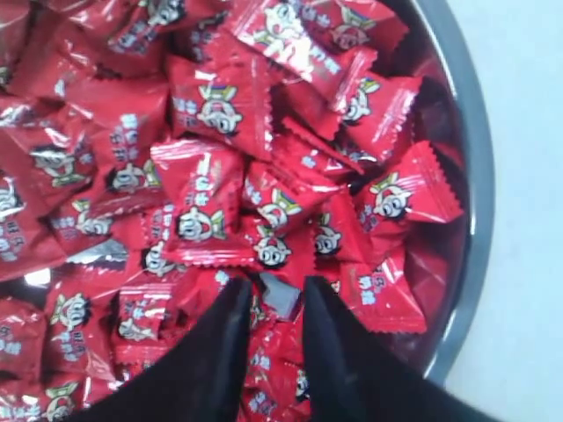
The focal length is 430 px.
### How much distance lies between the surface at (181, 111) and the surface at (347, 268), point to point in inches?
3.1 inches.

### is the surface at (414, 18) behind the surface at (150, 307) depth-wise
Nope.

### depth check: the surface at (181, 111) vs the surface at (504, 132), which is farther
The surface at (504, 132).

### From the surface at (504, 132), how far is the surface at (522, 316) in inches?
3.0 inches.

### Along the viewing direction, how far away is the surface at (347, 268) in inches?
6.0 inches.

